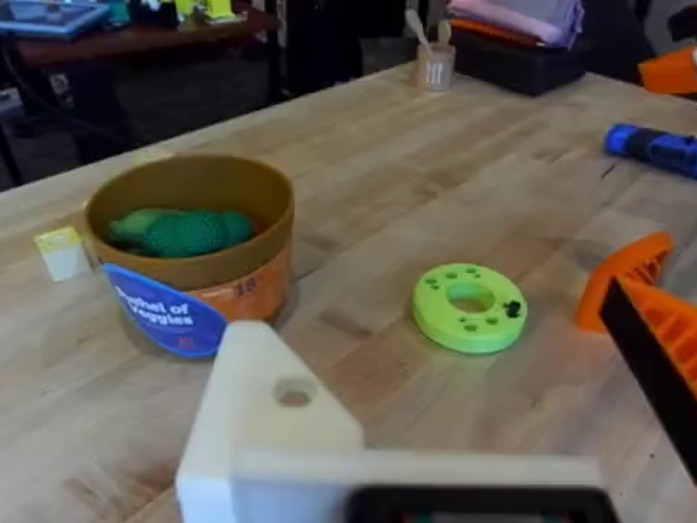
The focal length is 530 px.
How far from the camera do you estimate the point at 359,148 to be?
658 millimetres

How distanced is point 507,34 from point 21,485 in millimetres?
830

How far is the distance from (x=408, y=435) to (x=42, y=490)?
0.703 ft

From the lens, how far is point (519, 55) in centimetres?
79.5

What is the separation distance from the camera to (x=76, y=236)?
0.451m

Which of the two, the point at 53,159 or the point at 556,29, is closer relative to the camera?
the point at 556,29

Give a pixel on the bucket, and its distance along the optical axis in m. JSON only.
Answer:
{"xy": [198, 250], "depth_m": 0.333}

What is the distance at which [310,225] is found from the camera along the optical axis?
0.520 m

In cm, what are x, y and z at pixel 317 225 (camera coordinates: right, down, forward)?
(-3.0, -3.5, 52.0)

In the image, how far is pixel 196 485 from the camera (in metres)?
0.092

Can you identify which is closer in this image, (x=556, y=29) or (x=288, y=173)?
(x=288, y=173)

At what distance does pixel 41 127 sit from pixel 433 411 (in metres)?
2.895

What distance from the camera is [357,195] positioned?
1.864ft

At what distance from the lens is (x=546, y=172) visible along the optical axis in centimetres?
62.5

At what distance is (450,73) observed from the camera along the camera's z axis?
81.9 centimetres

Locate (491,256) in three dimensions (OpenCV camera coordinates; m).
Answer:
(0.134, -0.005, 0.490)

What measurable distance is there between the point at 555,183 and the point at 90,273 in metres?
0.490

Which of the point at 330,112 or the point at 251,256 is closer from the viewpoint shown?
the point at 251,256
